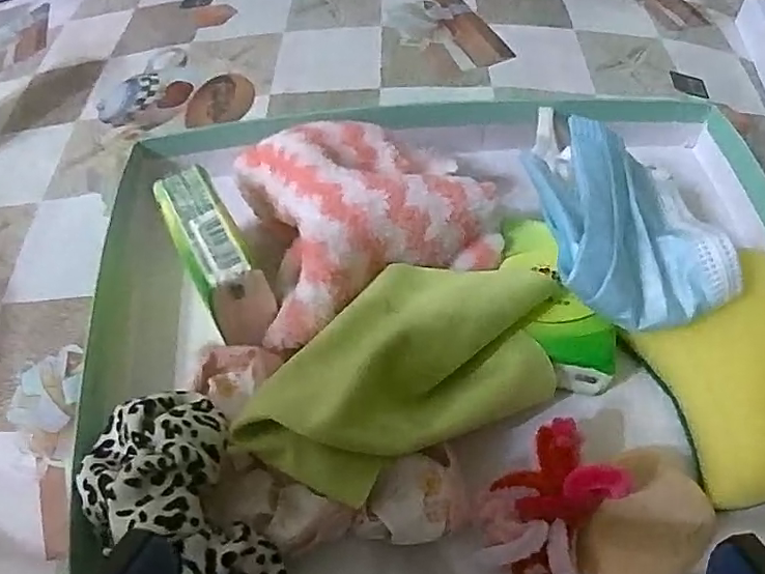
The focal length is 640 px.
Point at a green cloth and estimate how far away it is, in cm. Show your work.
Location: (426, 359)
Endpoints: (356, 297), (438, 443)
Span in pixels = sqrt((438 - 356)^2 + (443 - 297)^2) = 167 px
Real span: about 5.6 cm
Distance from the camera = focal length * real span / span in pixels = 640 * 5.6 / 167 = 21.5 cm
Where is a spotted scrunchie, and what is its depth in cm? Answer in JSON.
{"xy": [156, 457], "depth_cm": 16.7}
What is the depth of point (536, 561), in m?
0.186
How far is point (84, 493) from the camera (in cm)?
17.6
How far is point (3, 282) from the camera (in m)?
0.259
